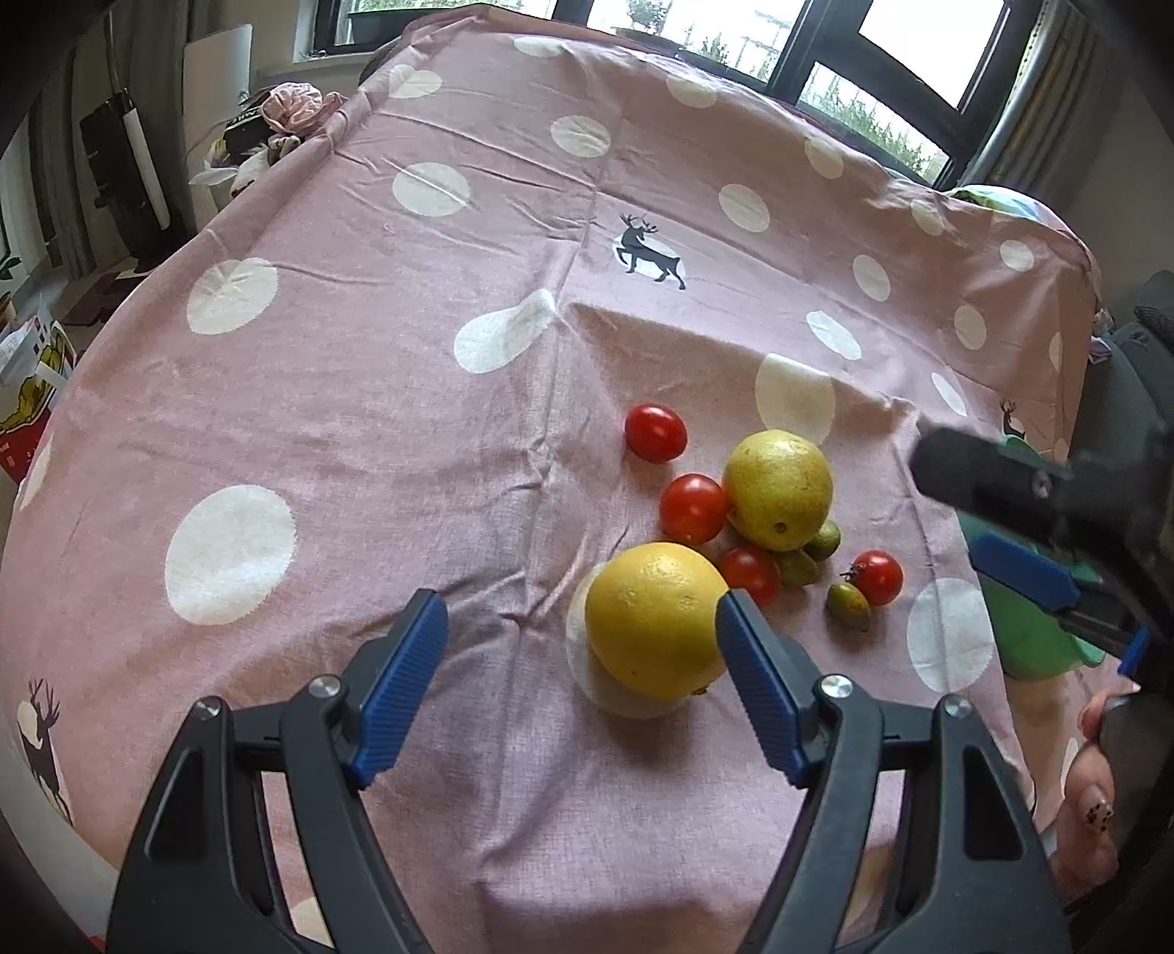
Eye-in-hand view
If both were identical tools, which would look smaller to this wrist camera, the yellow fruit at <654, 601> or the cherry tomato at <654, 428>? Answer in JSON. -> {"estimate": "the cherry tomato"}
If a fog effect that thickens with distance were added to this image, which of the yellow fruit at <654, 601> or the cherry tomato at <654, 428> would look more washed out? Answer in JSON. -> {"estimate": "the cherry tomato"}
